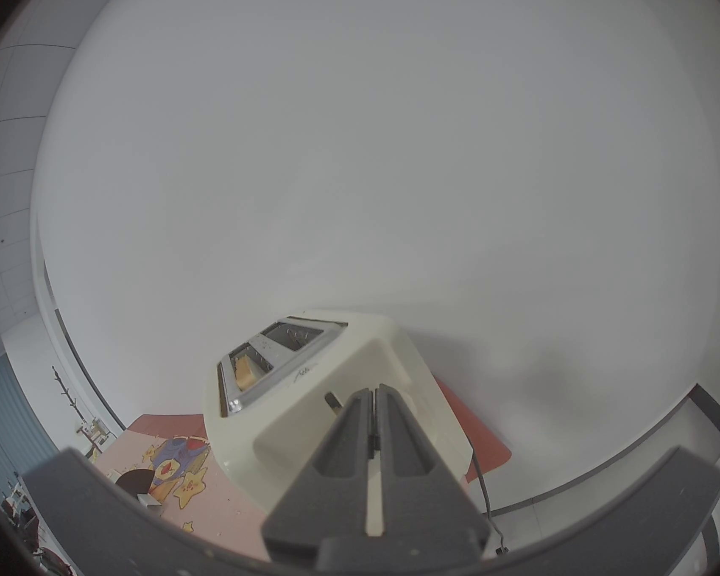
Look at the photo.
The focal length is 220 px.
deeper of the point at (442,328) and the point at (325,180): The point at (442,328).
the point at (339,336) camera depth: 0.126 m.
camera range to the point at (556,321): 0.226 m.
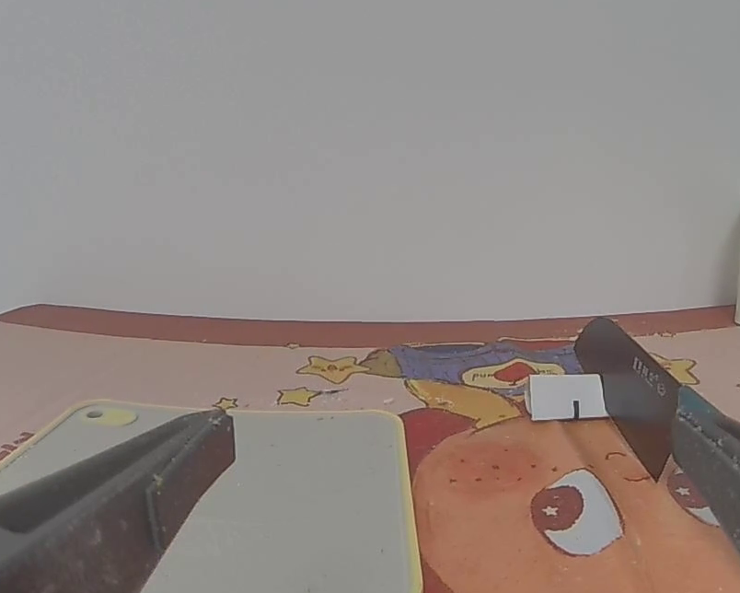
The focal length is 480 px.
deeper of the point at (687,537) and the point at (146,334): The point at (146,334).
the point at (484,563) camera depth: 0.218 m.
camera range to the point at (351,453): 0.318 m.
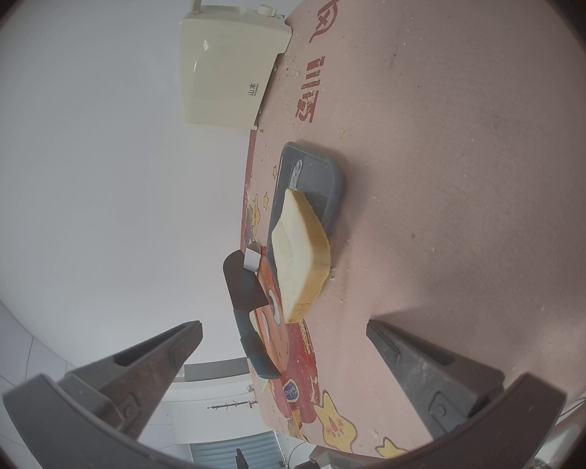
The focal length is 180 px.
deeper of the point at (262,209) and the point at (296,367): The point at (262,209).
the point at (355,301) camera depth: 0.105 m.
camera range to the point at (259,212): 0.308 m.
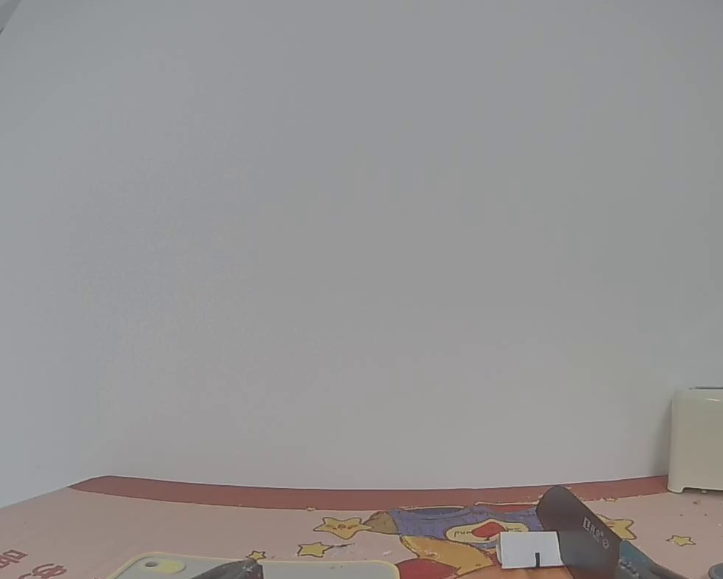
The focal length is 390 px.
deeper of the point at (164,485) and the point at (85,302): The point at (85,302).
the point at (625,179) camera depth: 0.610 m.
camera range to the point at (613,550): 0.182 m.
